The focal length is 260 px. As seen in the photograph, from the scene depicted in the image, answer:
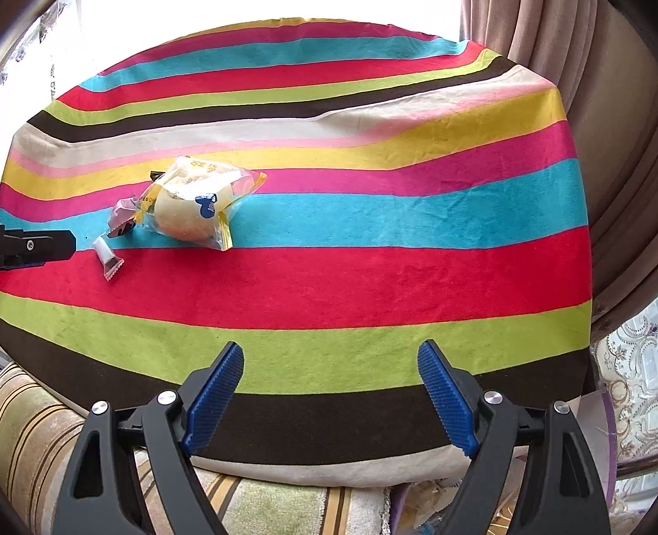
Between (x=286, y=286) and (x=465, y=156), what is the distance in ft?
0.713

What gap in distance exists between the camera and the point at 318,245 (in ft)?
0.672

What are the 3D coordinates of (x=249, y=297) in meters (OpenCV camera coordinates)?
(-0.056, 0.021, 0.177)

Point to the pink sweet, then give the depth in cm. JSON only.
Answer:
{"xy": [122, 218], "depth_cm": 17.8}

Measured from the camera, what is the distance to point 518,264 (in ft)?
0.630

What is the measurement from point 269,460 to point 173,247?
184 millimetres

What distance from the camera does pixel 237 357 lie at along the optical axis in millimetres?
104

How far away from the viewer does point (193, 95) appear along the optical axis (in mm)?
338

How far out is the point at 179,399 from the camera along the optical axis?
0.066 meters

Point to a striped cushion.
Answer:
[31,418]

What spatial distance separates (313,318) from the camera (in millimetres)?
171

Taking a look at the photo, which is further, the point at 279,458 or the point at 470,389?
the point at 279,458

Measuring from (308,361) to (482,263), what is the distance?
0.546 feet

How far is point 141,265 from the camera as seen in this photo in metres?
0.187

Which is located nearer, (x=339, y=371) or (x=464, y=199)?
(x=339, y=371)

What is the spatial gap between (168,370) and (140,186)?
0.238m

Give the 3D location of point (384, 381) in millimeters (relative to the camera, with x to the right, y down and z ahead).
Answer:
(34, 70, 148)

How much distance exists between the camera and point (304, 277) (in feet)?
0.618

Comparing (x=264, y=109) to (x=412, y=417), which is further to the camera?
(x=264, y=109)

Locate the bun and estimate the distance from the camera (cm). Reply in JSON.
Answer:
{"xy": [196, 207], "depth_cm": 16.7}
